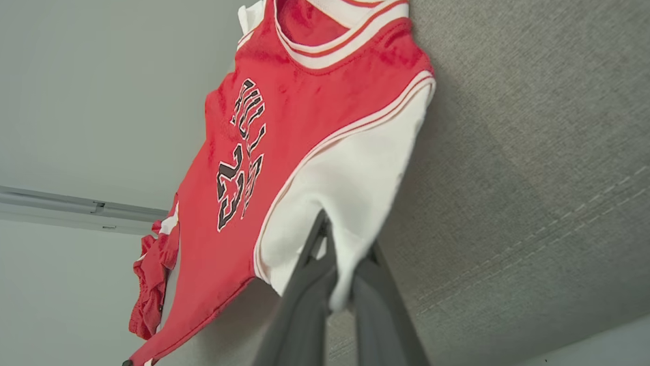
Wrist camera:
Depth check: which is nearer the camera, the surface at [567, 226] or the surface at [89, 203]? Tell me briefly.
Should be the surface at [567, 226].
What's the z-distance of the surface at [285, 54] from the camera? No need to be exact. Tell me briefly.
11 inches, roughly.
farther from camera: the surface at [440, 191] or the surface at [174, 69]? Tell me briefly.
The farther one is the surface at [174, 69].
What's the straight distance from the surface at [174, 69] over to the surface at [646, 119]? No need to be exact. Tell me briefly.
I get 37 inches.
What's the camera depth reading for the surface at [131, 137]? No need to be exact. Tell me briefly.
It's about 39 inches away.
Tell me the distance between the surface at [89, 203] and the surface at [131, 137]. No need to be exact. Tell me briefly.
approx 12 inches
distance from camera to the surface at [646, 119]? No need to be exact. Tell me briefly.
That's 5 inches.
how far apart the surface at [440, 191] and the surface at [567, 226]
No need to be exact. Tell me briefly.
Best guess: 2 inches.
